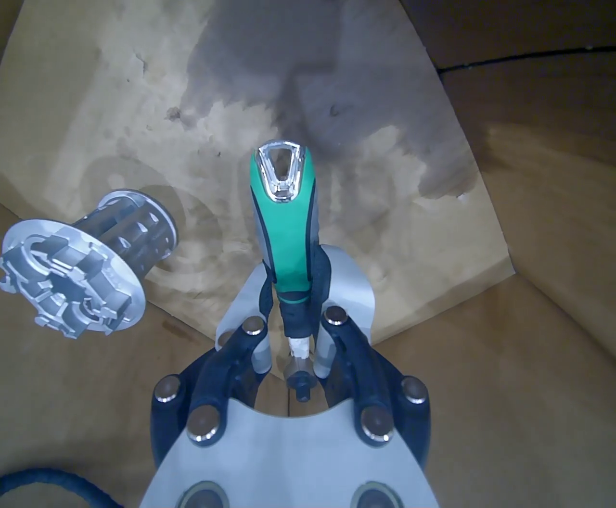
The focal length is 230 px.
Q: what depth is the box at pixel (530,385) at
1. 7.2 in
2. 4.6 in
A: 2. 4.6 in
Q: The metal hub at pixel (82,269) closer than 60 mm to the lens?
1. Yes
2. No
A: 2. No
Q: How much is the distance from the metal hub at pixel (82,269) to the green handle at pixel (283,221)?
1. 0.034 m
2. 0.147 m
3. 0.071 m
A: 3. 0.071 m
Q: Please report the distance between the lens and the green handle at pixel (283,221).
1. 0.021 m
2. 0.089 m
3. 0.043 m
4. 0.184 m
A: 2. 0.089 m
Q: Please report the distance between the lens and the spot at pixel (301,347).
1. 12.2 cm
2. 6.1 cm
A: 1. 12.2 cm
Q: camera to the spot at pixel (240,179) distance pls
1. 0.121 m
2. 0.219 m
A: 1. 0.121 m
